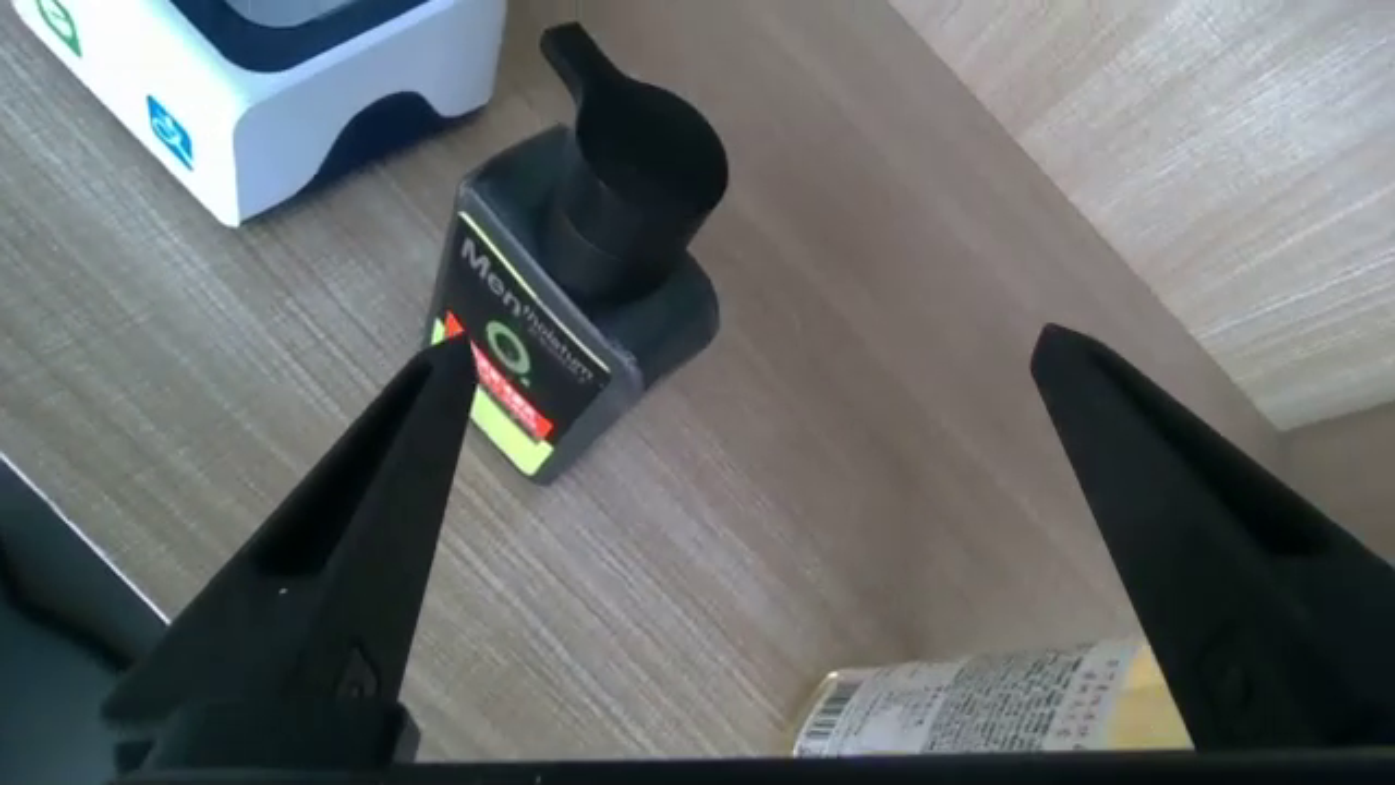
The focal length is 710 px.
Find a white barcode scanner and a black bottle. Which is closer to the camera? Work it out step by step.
White barcode scanner: pixel (269, 90), depth ~ 18.3 cm
Black bottle: pixel (563, 188), depth ~ 13.2 cm
Compare the depths: 13.2 < 18.3
Answer: black bottle
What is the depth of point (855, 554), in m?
0.258
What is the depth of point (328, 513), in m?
0.078
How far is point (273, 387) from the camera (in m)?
0.198
